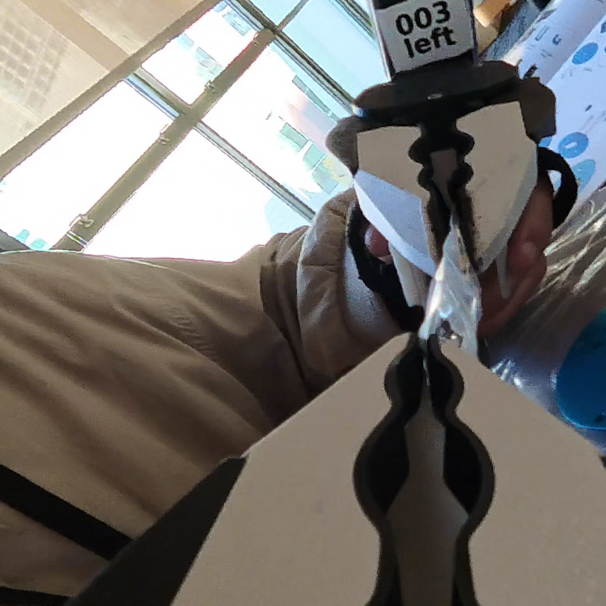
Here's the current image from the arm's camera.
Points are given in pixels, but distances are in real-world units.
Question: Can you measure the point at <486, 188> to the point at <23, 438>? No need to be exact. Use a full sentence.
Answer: The real-world distance between the point at <486, 188> and the point at <23, 438> is approximately 30 cm.

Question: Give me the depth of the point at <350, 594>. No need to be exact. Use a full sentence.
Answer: The point at <350, 594> lies at roughly 7 cm from the camera.

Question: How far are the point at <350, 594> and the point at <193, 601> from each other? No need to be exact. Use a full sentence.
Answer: The distance of the point at <350, 594> from the point at <193, 601> is about 2 cm.

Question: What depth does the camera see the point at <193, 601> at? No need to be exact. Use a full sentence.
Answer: The distance between the lens and the point at <193, 601> is 7 cm.

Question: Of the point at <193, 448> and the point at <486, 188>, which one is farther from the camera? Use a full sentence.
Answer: Seen from the camera, of the point at <486, 188> and the point at <193, 448> the further one is the point at <193, 448>.

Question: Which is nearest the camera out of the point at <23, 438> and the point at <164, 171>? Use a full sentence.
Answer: Between the point at <23, 438> and the point at <164, 171>, the one closer to the camera is the point at <23, 438>.

